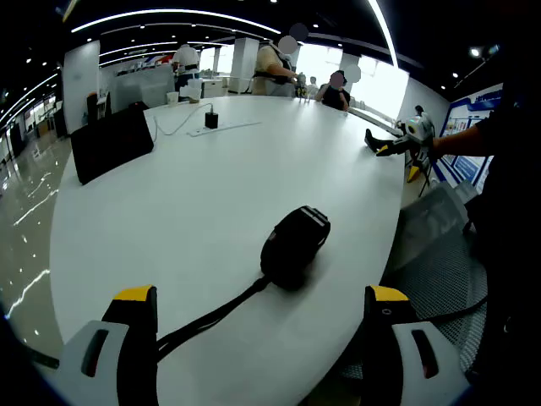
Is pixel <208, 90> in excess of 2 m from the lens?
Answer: yes
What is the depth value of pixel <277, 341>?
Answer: 15.6 cm
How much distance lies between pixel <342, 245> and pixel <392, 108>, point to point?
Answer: 552.9 cm
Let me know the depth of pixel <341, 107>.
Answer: 178.5 cm
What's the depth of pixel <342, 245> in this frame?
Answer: 27.5 cm
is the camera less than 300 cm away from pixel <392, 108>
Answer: no
